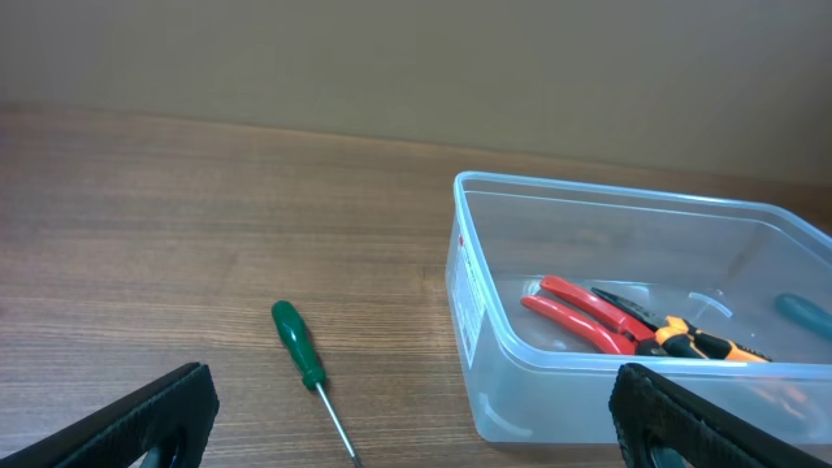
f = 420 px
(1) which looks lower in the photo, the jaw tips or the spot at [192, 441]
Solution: the spot at [192, 441]
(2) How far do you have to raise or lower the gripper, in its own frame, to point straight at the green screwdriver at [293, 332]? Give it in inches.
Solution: down: 4.4 in
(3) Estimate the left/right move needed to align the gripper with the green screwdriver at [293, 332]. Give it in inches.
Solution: left: 3.3 in
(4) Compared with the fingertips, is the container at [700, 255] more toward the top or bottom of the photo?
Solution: top
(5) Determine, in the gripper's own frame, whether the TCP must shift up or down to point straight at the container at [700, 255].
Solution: down
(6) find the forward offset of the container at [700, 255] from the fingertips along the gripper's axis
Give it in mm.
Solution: about 282 mm
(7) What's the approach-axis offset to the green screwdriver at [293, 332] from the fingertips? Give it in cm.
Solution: about 15.6 cm
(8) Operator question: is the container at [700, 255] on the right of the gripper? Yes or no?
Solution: yes
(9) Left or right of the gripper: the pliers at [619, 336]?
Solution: right
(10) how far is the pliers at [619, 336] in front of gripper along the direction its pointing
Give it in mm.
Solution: about 186 mm
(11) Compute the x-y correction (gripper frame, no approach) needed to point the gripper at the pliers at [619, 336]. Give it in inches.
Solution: right: 6.1 in, down: 5.5 in
